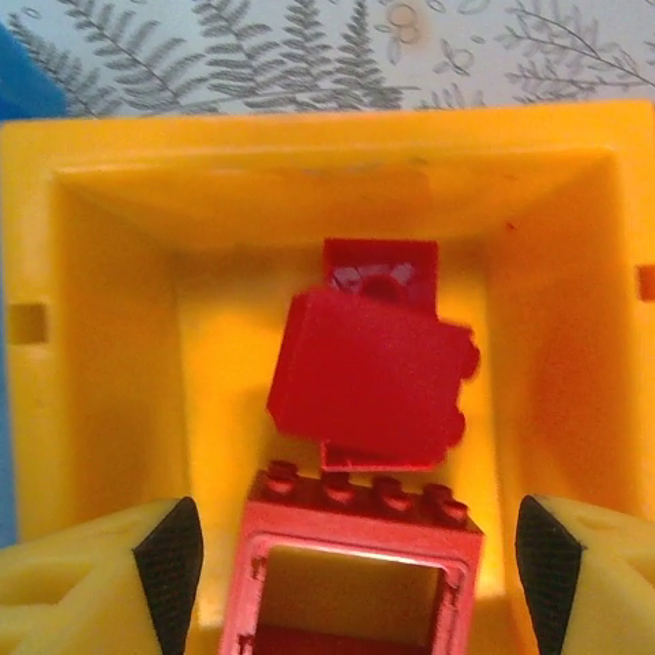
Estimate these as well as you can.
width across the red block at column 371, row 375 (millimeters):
40
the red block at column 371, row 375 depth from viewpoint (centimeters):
11.4
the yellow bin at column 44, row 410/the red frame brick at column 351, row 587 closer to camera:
yellow bin
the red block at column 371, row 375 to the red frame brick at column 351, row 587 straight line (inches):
3.5
